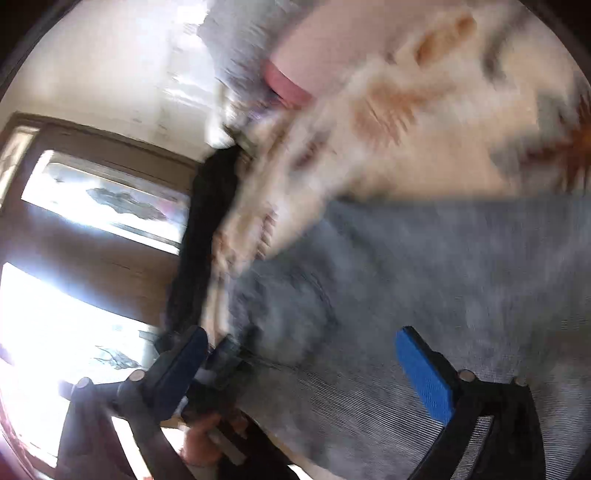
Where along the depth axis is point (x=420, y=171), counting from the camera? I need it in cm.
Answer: 15.3 centimeters
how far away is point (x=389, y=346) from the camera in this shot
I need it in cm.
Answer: 12.8 centimeters
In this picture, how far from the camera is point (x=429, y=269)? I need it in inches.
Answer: 4.8 inches
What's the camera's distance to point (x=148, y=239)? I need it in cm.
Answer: 105.7 centimeters
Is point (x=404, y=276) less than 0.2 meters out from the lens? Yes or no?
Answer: Yes
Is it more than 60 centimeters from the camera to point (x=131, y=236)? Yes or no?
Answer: Yes
